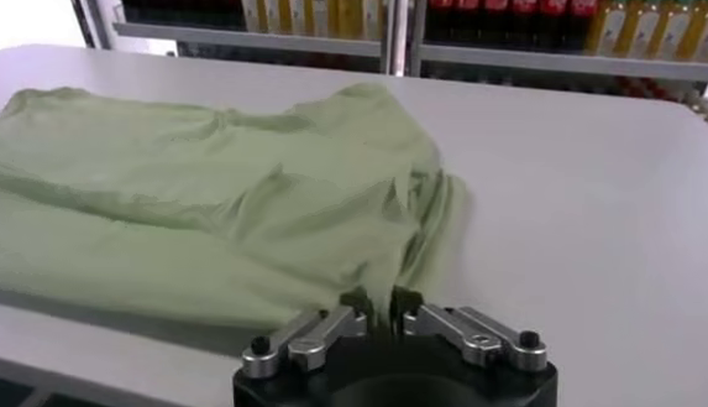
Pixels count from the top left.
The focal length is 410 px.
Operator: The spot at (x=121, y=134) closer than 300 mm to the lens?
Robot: no
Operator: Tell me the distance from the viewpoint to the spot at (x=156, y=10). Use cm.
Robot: Approximately 130 cm.
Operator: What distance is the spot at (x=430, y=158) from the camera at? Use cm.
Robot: Around 43 cm.
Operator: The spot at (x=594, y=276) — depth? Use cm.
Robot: The camera is 30 cm from the spot at (x=594, y=276).
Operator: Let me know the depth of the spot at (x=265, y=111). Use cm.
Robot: It's roughly 56 cm from the lens.
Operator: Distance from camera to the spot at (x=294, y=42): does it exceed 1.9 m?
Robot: no
